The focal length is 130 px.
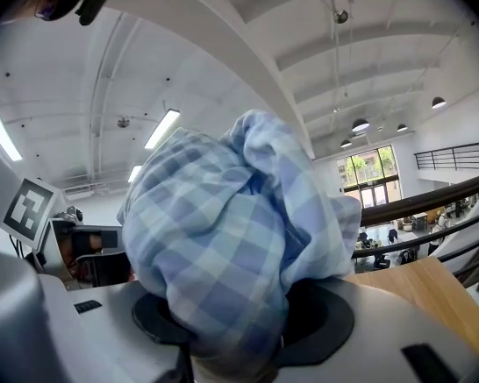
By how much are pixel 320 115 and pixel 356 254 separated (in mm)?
5186

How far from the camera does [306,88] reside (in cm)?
291.2

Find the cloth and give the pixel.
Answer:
[222,239]

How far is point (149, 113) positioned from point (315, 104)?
4.491 meters

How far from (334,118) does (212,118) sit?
479.2 centimetres

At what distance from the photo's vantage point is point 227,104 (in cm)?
304.9

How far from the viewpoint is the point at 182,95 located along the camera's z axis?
2.267 metres

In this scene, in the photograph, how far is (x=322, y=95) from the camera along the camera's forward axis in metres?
2.942

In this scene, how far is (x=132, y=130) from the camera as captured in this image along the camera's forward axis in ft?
8.129

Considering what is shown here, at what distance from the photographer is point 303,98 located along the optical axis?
3.103 meters

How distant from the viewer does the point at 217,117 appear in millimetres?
3431

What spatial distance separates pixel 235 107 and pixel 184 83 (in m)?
1.547

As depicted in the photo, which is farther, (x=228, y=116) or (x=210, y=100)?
(x=228, y=116)

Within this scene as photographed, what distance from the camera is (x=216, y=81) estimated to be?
220.6cm

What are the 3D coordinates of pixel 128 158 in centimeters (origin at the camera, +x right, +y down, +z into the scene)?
(-340.1, -107.4, 336.6)

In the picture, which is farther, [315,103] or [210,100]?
[315,103]

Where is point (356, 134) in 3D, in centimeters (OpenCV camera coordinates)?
(492.9, -251.6, 431.4)
